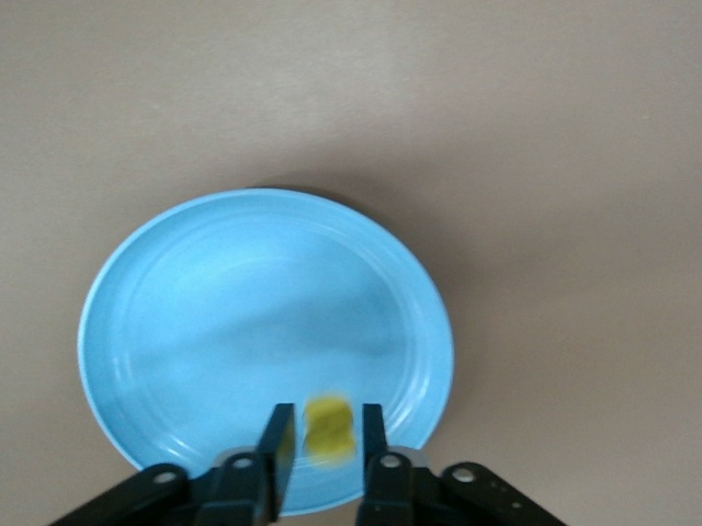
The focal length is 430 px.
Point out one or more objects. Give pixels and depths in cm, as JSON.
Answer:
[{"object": "yellow letter", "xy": [328, 427], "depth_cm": 22.0}, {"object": "blue plate", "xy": [196, 318], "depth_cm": 23.3}]

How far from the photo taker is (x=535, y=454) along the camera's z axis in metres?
0.282

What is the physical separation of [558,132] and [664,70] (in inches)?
2.33

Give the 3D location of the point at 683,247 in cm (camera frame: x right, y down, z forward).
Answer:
(19.1, -1.2, 24.4)

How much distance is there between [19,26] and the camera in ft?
0.631

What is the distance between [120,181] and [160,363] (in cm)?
10.1

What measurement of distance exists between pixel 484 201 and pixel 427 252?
0.135 feet

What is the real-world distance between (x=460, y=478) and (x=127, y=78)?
0.716ft

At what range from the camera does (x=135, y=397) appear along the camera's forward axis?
0.774ft

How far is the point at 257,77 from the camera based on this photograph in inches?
8.03

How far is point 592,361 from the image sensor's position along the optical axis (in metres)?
0.263

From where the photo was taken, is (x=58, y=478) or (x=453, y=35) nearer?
(x=453, y=35)

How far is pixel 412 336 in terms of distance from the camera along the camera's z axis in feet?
0.775

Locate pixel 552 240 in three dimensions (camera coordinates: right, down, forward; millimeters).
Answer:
(111, -15, 238)

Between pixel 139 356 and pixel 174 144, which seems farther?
pixel 139 356

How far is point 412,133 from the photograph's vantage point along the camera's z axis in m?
0.216

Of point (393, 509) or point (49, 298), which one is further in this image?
point (49, 298)

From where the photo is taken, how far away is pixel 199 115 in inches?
8.17
